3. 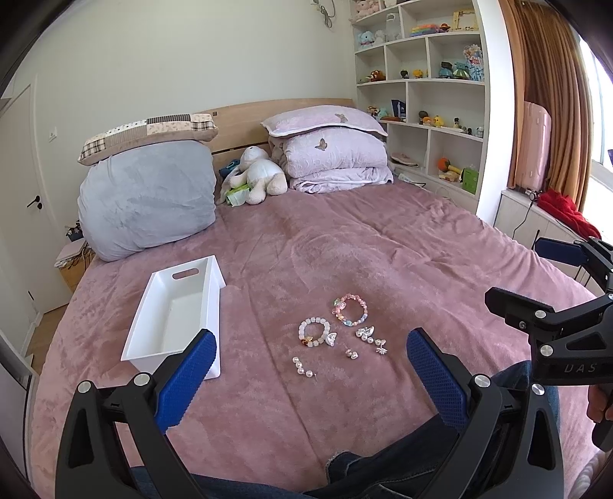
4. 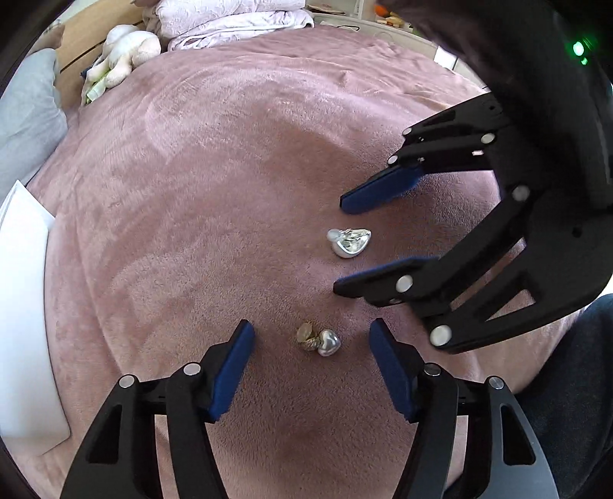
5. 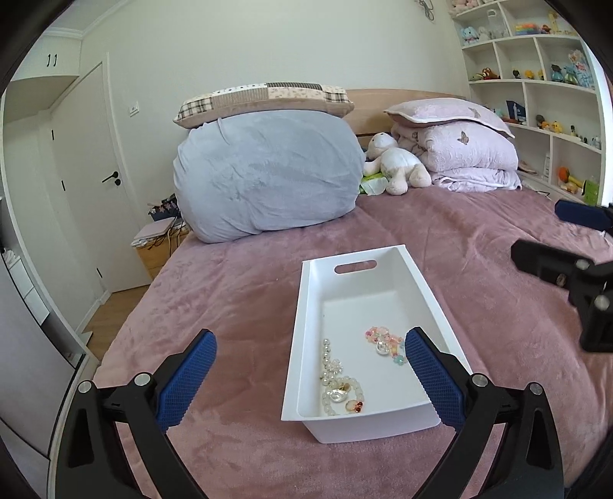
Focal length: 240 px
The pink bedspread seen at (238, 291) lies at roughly 0.503m from the camera.
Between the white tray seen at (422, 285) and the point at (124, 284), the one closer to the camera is the white tray seen at (422, 285).
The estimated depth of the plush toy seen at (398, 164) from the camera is 0.862m.
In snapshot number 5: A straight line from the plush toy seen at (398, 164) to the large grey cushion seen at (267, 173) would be 0.573m long.
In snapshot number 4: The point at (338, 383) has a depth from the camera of 0.110m.
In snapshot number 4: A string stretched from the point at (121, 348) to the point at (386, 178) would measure 0.205m.
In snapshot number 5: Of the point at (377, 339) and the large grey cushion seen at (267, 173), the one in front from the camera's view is the point at (377, 339).
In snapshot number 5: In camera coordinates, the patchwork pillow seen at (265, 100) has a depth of 0.653m.
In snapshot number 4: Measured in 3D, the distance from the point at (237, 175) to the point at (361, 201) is 0.092m.
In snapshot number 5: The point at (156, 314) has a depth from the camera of 0.436m.
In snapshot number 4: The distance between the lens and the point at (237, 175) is 0.160m.
